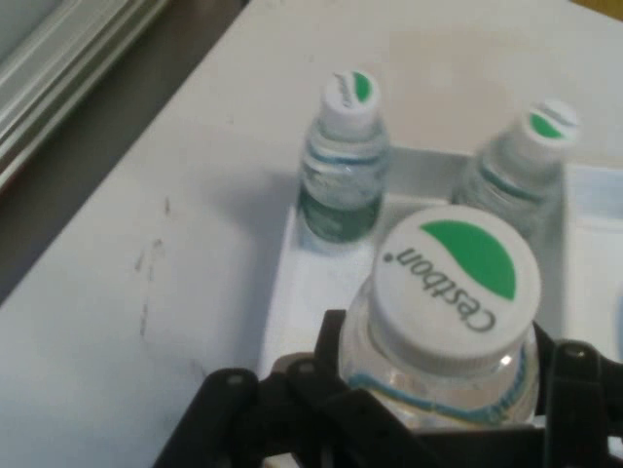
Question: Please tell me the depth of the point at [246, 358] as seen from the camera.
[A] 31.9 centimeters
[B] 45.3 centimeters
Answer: [B] 45.3 centimeters

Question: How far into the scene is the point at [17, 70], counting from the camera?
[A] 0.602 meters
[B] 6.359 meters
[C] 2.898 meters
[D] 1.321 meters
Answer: [A] 0.602 meters

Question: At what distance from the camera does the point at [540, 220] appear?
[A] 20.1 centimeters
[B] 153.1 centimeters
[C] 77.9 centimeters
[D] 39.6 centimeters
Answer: [D] 39.6 centimeters

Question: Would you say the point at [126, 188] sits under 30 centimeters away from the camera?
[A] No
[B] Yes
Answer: [A] No

